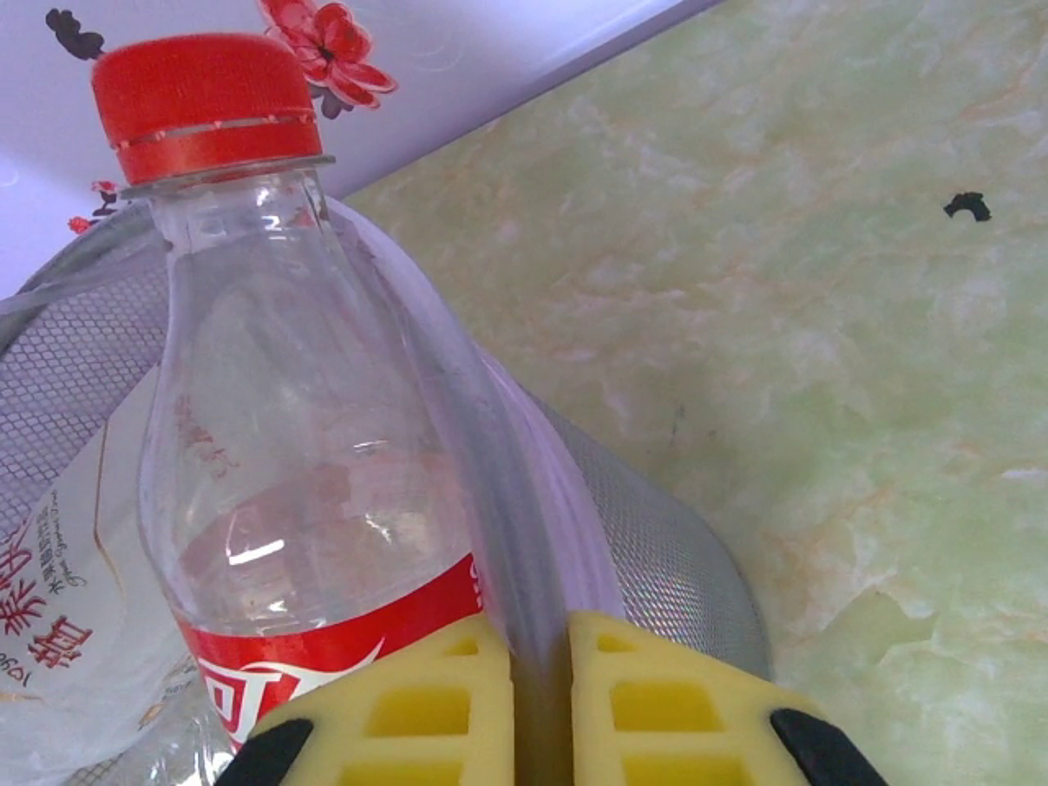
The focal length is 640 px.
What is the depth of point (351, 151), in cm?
58.3
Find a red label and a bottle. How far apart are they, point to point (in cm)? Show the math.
Red label: pixel (252, 672), depth ≈ 9.8 cm
Bottle: pixel (303, 503), depth ≈ 9.8 cm
Offset across the image ≈ 2.8 cm
Depth offset = 9.8 − 9.8 = 0.0 cm
Straight-line distance = √(offset across the image² + depth offset²) = √(2.8² + 0.0²) = 2.8 cm
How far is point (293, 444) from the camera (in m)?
0.099
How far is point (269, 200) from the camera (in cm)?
9.8
